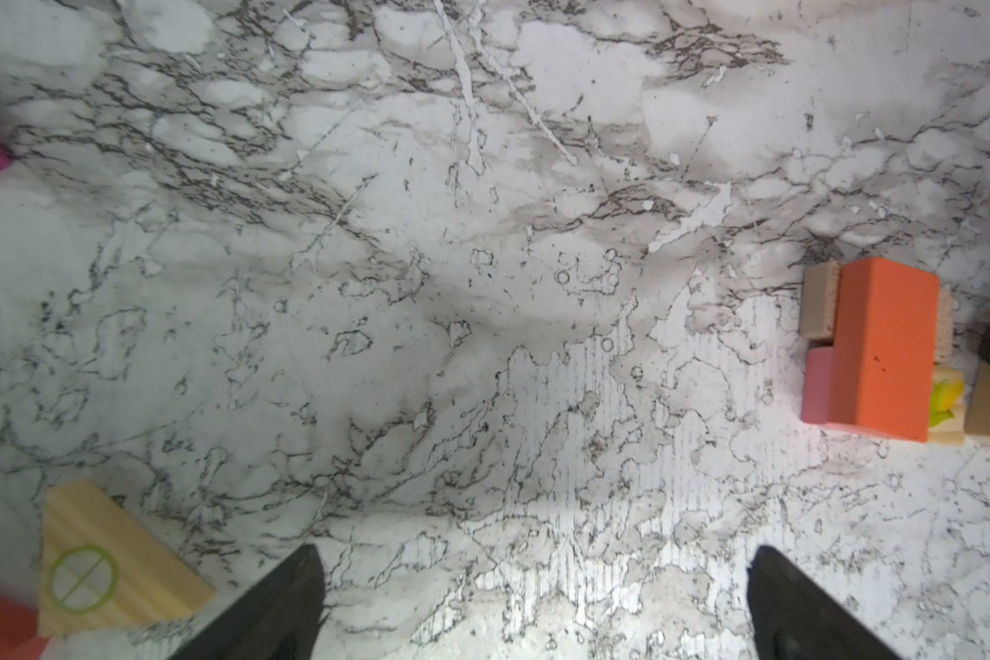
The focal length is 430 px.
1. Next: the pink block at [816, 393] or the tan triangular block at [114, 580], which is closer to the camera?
The tan triangular block.
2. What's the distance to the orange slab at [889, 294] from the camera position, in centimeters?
16.0 centimeters.
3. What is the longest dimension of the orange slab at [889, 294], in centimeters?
6.1 centimeters.
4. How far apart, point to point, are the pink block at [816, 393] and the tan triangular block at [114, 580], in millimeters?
250 millimeters.
